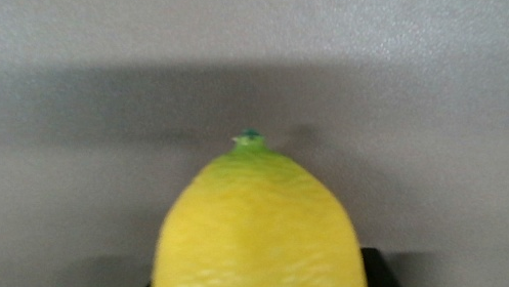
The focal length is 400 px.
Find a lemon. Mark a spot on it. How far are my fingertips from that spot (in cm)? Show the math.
Where the fingertips would meet: pixel (278, 261), depth ≈ 16.4 cm
Lemon: pixel (259, 279), depth ≈ 9.0 cm
Ahead = object depth - fingertip depth = 9.0 - 16.4 = -7.4 cm
Right of the fingertips ≈ 0.1 cm
Down from the fingertips ≈ -2.3 cm
Straight-line distance = sqrt(ahead^2 + right^2 + down^2) = sqrt((-7.4)^2 + 0.1^2 + (-2.3)^2) = 7.7 cm
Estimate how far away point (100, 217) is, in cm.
14.6
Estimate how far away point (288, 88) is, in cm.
13.9
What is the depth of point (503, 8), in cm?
13.4
